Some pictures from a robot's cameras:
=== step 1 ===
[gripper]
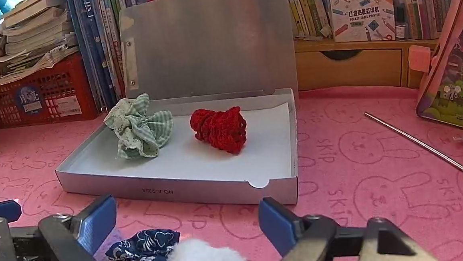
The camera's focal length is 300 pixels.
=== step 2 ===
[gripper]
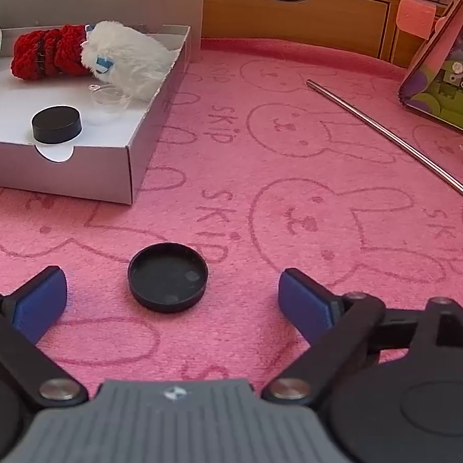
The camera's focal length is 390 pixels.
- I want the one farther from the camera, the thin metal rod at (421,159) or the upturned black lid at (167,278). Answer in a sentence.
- Comparing the upturned black lid at (167,278) and the thin metal rod at (421,159), the more distant object is the thin metal rod.
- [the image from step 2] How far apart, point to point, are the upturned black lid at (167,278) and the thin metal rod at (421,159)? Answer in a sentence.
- The distance of the upturned black lid at (167,278) from the thin metal rod at (421,159) is about 19.7 cm.
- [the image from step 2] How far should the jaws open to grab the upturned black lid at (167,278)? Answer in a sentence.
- Width-wise, the upturned black lid at (167,278) comes in at 3.3 cm.
